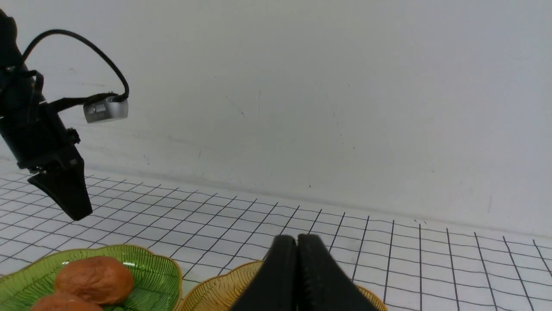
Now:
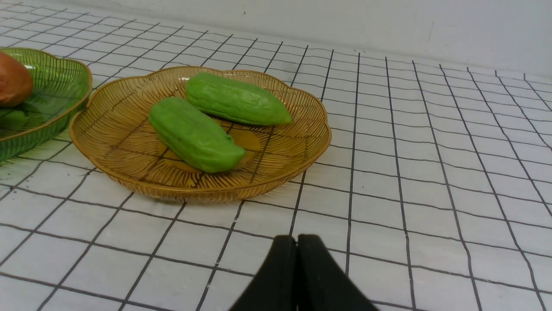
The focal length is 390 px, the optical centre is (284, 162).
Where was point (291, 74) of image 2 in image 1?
[355, 254]
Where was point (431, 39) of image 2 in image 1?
[492, 212]
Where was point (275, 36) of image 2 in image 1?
[338, 206]
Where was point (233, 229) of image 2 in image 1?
out of view
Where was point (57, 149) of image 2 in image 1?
out of view
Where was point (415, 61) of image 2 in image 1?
[477, 234]
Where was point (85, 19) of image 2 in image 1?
[175, 196]
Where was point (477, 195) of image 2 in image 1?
out of view
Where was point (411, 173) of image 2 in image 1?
out of view
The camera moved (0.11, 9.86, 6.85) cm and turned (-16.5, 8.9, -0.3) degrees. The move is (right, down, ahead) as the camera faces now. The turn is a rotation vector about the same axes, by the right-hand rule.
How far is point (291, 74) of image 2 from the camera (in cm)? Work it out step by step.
Same point in image 1: (355, 254)
Lens distortion: small
Without the rotation = (355, 254) rotated by (16.5, -8.9, 0.3) degrees = (292, 139)
Parallax in y = 139 - 74 = 65 px
Pixels from centre = 139 - 162 = -23 px
Depth = (focal length × move down - pixels from centre × move ahead) / parallax = (390 × 9.86 - (-23) × 6.85) / 65 = (3845.4 - (-157.55)) / 65 = 4002.95 / 65 = 61.6 cm
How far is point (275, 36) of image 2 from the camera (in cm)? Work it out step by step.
Same point in image 1: (338, 206)
Lens distortion: small
Without the rotation = (338, 206) rotated by (16.5, -8.9, 0.3) degrees = (277, 93)
Parallax in y = 93 - 36 = 57 px
Pixels from centre = 93 - 162 = -69 px
Depth = (focal length × move down - pixels from centre × move ahead) / parallax = (390 × 9.86 - (-69) × 6.85) / 57 = (3845.4 - (-472.65)) / 57 = 4318.05 / 57 = 75.8 cm
